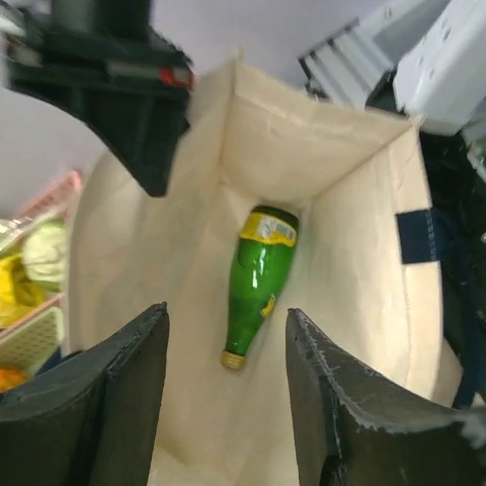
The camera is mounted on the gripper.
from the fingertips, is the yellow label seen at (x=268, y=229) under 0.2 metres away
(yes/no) no
